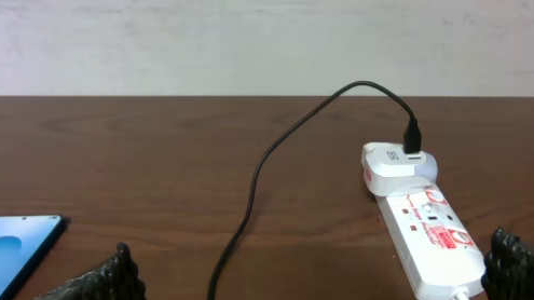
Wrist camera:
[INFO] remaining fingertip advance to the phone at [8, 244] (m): 0.170
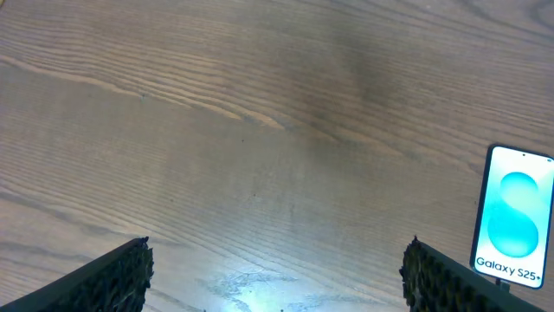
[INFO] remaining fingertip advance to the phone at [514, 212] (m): 0.199
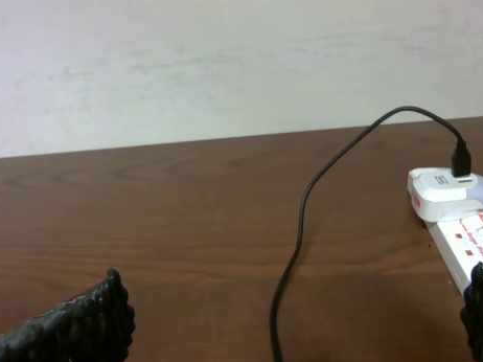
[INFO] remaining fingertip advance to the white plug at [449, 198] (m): 0.213
